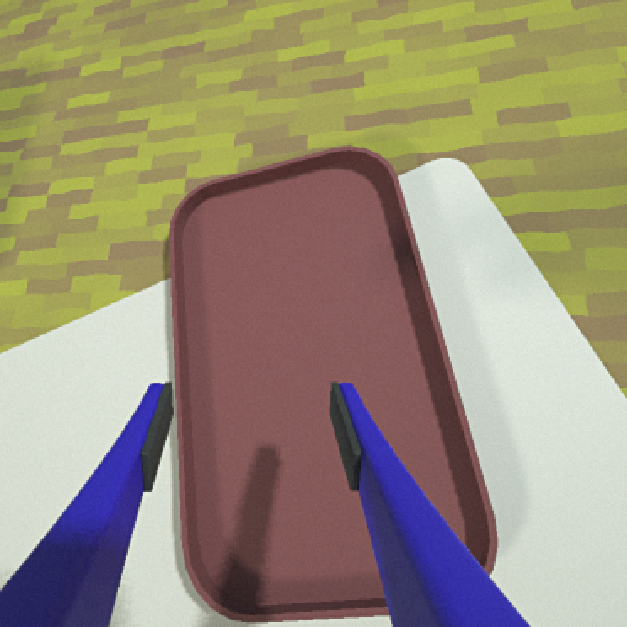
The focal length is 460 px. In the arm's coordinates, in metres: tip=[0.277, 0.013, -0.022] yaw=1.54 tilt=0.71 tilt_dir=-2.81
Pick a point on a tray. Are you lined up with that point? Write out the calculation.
Tray: pixel (263, 369)
Where the gripper would land, going straight down: (293, 410)
Error right in the picture ~ -0.010 m
Error up in the picture ~ 0.016 m
Picture right, in the arm's axes = (cos(yaw), sin(yaw)) = (cos(1.54), sin(1.54)) = (0.031, 1.000)
Picture up, in the arm's axes = (-sin(yaw), cos(yaw)) = (-1.000, 0.031)
Move = error right * picture right + error up * picture up = -0.010 * (0.031, 1.000) + 0.016 * (-1.000, 0.031) = (-0.016, -0.010) m
Goal = tip + move = (0.277, 0.013) + (-0.016, -0.010) = (0.261, 0.003) m
Length of the move = sqrt((-0.016)**2 + (-0.010)**2) = 0.019 m
Lined up (within 0.02 m)? 0.019 < 0.02, so yes
